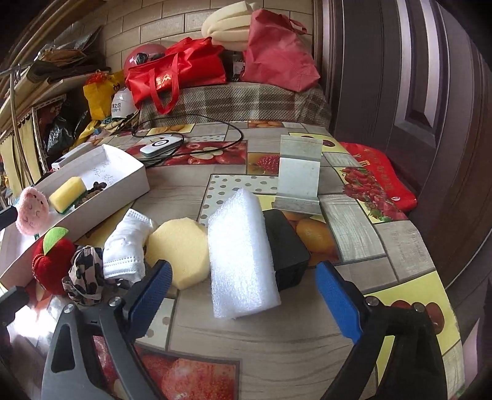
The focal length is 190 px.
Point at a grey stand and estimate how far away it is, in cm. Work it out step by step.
Position in the image: (299, 178)
Edges: (278, 173), (319, 177)
Size in the image = √((319 − 278)² + (177 − 173)²) = 41 px
Actual size ≈ 5.5 cm
Depth = focal length × actual size / size in the image = 190 × 5.5 / 41 = 25.5 cm
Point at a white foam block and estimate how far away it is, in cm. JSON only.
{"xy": [241, 255], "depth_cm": 11.8}
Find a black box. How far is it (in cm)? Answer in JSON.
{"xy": [285, 249], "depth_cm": 14.0}
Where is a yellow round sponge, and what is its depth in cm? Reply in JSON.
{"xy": [178, 249], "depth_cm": 15.1}
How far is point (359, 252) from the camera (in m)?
0.17
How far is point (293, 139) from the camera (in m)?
0.23
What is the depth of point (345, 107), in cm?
53.4
